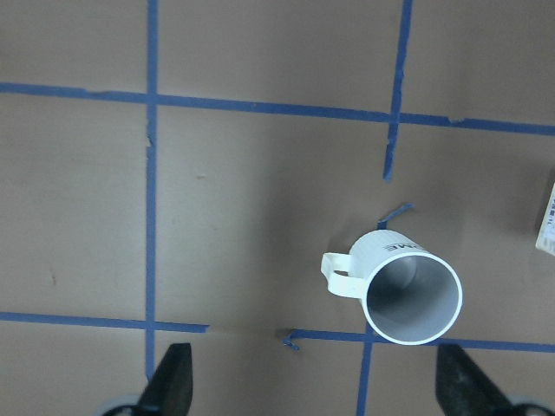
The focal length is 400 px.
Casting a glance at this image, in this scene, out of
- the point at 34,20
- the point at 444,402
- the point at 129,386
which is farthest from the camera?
the point at 129,386

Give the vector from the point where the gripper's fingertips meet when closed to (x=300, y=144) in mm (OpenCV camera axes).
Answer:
(8, -124, 246)

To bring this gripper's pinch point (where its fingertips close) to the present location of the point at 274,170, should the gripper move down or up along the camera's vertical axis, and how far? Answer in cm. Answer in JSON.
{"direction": "up", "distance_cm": 9.8}

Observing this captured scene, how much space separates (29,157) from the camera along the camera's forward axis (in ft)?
1.33

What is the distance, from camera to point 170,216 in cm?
41.8

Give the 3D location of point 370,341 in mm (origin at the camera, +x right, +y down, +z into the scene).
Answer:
(101, 148, 449)

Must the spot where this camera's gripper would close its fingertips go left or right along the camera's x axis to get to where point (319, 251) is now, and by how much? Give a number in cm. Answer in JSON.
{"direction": "right", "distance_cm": 3.0}

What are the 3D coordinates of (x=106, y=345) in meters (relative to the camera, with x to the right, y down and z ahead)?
(-0.192, 0.150, 0.444)

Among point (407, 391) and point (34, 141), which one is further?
point (407, 391)

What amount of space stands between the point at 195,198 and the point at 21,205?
179 mm

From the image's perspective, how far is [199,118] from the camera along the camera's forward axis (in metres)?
0.40

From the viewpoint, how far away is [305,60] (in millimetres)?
391

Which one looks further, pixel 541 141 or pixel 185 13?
pixel 541 141

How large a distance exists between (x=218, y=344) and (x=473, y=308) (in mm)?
285

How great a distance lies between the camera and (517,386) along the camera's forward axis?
463 millimetres

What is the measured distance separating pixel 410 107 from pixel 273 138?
140 millimetres

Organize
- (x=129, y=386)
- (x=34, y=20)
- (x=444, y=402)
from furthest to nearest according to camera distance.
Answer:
(x=129, y=386) > (x=34, y=20) > (x=444, y=402)

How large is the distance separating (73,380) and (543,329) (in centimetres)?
53.2

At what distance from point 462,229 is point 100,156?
38.3cm

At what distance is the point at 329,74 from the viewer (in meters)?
0.40

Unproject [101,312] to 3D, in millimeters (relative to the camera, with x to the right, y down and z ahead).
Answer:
(-194, 112, 436)

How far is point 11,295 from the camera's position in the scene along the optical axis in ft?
1.41

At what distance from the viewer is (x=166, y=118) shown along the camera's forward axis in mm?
399

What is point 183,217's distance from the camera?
419 millimetres

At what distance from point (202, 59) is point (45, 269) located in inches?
10.79

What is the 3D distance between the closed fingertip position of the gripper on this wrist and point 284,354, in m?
0.31

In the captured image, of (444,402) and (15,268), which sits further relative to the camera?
(15,268)
